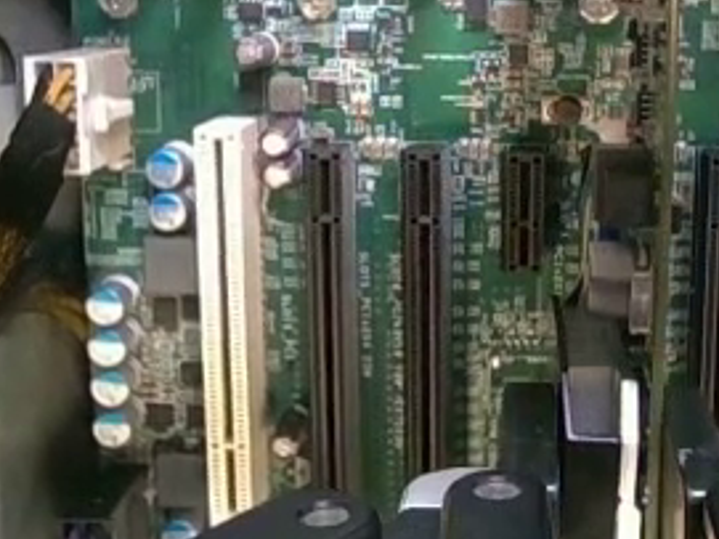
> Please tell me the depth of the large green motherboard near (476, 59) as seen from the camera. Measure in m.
0.213 metres
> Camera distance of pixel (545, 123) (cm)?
21.4 centimetres
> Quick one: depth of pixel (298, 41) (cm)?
21.8 centimetres
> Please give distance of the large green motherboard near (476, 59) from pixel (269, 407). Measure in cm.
8.8 centimetres
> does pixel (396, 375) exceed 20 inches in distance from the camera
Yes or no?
no
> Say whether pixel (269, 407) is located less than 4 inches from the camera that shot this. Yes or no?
no
